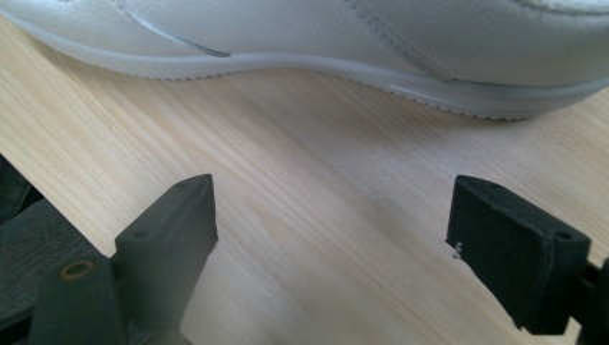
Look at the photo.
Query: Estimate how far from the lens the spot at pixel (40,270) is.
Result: Maybe 10.0 inches.
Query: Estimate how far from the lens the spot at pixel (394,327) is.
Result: Maybe 5.5 inches.
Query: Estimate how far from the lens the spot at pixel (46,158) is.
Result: Maybe 6.5 inches.
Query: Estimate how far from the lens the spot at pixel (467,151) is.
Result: Maybe 5.5 inches.
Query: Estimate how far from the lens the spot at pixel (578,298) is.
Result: Maybe 2.5 inches.
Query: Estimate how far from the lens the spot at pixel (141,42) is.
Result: Maybe 4.6 inches.
